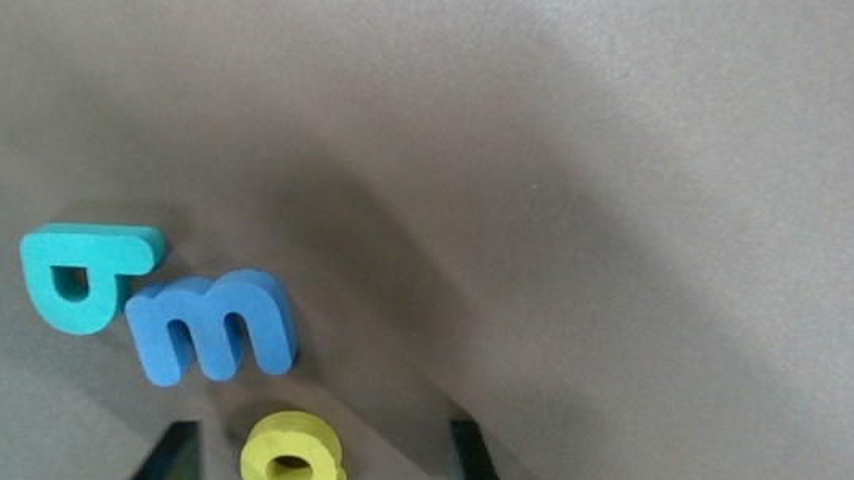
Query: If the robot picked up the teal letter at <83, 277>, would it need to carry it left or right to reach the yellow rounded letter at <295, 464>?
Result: right
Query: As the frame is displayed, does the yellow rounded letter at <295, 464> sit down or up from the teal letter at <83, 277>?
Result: down
